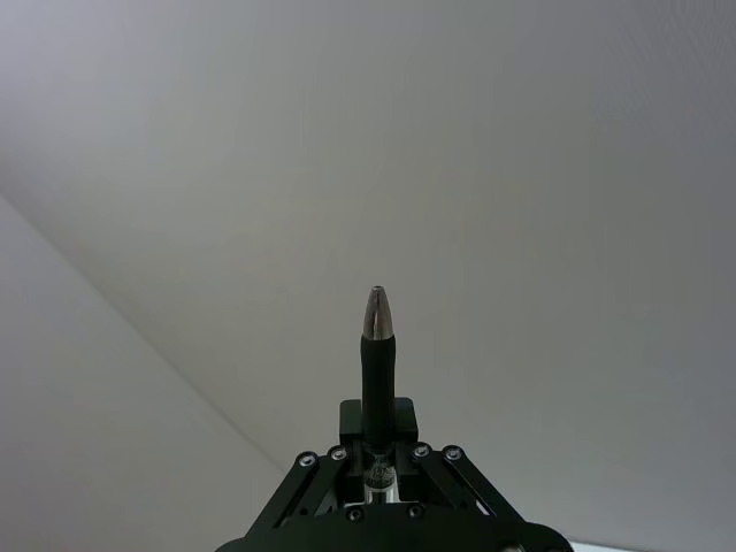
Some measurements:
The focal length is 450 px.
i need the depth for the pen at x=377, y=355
14.2cm or so.
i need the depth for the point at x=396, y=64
28.2cm or so.
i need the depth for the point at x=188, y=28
32.0cm or so.
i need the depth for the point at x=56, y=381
52.3cm or so.
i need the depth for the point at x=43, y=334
52.6cm or so.
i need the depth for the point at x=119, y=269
54.1cm or so.
